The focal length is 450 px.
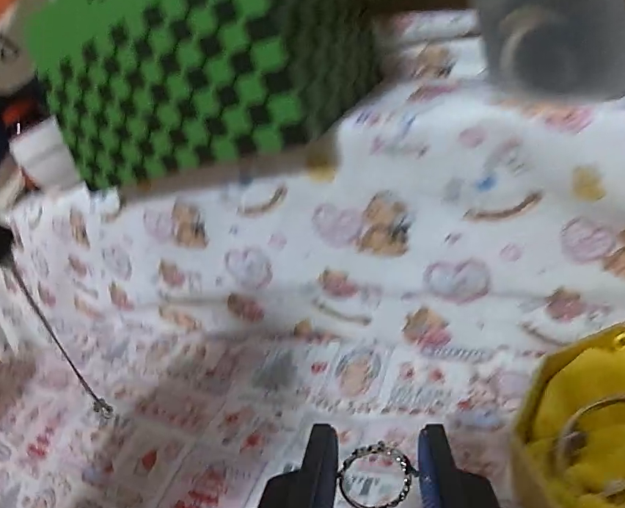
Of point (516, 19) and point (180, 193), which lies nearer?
point (516, 19)

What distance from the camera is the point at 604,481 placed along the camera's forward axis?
0.419ft

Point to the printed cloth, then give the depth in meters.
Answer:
(455, 238), 0.222 meters

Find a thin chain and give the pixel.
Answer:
[66, 352]

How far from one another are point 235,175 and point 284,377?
0.129 meters

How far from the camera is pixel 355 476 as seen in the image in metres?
0.200

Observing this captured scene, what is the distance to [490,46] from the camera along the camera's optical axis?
194 mm

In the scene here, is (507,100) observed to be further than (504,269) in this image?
No

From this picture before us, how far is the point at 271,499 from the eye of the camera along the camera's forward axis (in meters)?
0.082

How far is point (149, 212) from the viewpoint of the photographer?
299mm

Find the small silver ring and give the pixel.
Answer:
(379, 476)

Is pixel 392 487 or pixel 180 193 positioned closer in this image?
pixel 392 487

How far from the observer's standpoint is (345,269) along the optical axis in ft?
0.851

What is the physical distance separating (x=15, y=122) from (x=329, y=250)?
38.6 cm

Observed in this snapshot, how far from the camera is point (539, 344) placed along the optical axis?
0.760 ft

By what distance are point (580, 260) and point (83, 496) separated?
1.049ft

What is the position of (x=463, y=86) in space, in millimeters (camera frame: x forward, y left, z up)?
(224, -78, 93)

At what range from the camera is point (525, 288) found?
218 mm

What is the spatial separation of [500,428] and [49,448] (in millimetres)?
316

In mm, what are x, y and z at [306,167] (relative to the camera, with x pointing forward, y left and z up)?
(234, 4, 46)
